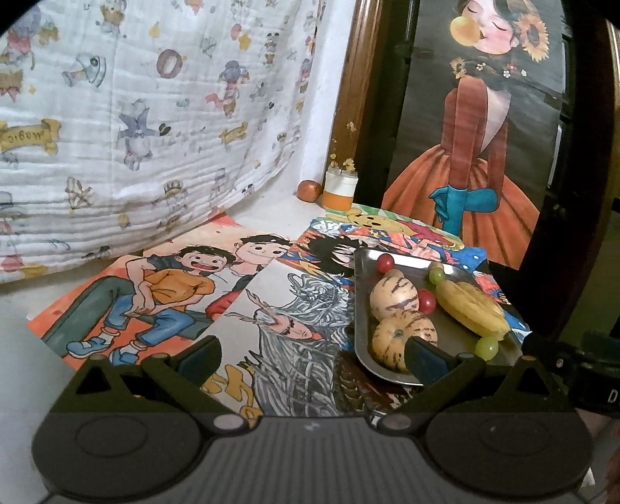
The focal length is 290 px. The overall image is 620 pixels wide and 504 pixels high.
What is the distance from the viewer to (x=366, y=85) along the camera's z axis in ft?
2.198

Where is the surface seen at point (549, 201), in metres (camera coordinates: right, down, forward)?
(0.868, -0.249, 0.764)

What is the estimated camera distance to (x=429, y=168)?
88.6cm

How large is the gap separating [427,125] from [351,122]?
12.53 inches

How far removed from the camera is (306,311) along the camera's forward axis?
11.12 inches

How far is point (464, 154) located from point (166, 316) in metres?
0.981

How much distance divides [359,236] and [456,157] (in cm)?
58.9

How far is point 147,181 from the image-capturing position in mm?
263

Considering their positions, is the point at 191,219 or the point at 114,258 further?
the point at 191,219

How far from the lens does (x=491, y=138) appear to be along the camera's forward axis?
0.770m

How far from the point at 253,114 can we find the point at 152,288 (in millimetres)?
316

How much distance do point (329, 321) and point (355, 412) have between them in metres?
0.119

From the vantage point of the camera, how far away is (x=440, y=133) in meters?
0.827

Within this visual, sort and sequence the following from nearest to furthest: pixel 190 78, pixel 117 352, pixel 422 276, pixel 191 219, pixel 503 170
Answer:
pixel 117 352, pixel 190 78, pixel 191 219, pixel 422 276, pixel 503 170

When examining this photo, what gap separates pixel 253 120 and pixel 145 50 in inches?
9.76

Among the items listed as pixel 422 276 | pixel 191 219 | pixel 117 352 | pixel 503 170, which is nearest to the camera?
pixel 117 352

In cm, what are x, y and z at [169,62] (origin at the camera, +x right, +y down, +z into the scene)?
(-15.1, -21.8, 21.7)

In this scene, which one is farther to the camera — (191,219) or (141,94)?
(191,219)

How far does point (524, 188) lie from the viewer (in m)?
0.787

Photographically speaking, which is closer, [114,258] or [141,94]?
[141,94]

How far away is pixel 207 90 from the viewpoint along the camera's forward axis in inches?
11.49

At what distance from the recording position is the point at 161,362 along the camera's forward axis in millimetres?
85

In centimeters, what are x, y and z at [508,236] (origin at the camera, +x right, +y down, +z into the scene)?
(71.5, -11.8, 86.9)
